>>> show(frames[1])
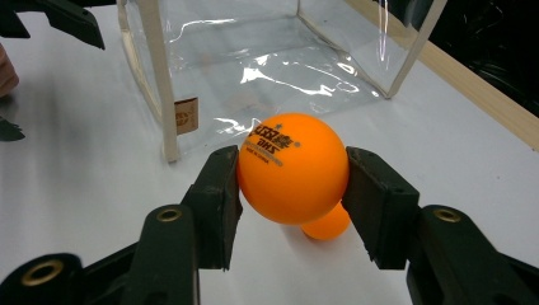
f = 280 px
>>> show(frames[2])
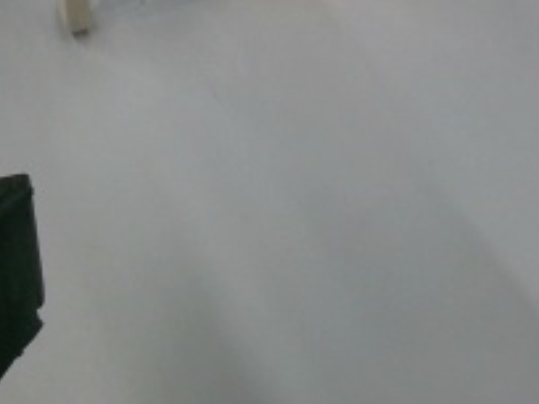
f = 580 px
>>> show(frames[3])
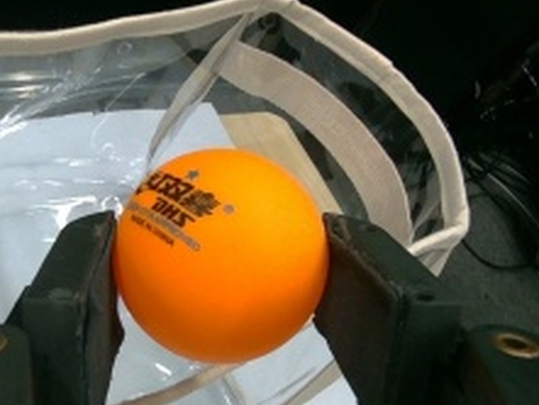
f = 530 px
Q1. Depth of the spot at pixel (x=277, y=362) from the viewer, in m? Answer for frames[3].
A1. 0.383 m

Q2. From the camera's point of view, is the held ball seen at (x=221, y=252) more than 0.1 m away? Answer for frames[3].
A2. no

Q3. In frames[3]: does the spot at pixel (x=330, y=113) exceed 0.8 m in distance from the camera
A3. no

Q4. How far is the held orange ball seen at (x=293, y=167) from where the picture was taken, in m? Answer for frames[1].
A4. 0.070 m

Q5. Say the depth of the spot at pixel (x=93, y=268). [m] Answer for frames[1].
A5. 0.060 m

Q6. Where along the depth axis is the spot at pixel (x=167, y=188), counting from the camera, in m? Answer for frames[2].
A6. 0.216 m

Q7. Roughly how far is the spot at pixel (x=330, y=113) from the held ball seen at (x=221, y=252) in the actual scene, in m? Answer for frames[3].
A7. 0.246 m

